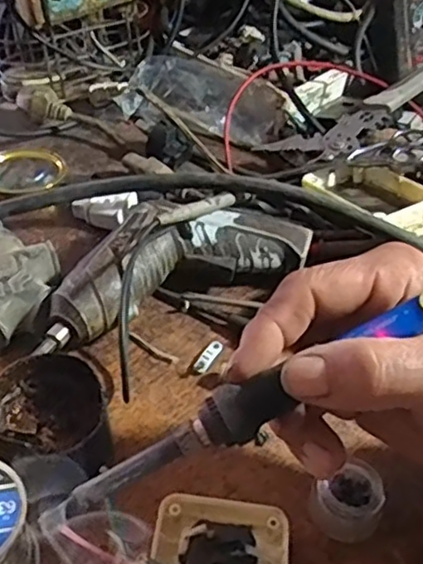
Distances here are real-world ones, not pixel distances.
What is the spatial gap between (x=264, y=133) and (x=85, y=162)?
0.158m

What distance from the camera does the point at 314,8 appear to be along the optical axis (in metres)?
0.616

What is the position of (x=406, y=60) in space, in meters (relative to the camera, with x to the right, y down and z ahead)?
(0.172, -0.195, 0.566)

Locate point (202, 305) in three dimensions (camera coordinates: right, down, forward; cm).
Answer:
(-0.5, 1.5, 41.3)

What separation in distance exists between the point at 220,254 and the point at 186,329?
0.053 metres

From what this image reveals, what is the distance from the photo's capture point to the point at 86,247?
46.8 centimetres

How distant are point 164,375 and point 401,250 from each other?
17.1cm

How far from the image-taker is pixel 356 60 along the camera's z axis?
602mm

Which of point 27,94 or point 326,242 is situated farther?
point 27,94

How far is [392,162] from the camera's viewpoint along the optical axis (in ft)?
1.567

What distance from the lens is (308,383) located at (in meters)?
0.229

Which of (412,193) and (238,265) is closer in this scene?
(238,265)

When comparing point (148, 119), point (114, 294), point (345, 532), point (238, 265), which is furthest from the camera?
point (148, 119)

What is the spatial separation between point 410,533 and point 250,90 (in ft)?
1.298

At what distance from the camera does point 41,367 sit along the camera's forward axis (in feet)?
1.125

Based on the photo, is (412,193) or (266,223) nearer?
(266,223)

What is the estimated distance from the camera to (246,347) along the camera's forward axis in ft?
0.801

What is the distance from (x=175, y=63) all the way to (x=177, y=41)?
0.055 meters

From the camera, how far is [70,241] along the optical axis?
467 millimetres

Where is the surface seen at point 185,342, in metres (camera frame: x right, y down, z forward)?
(-0.016, 0.036, 0.399)

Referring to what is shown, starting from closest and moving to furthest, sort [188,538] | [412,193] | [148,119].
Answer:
[188,538] < [412,193] < [148,119]

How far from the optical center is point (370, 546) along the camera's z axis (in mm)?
311

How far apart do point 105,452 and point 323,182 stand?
266 mm
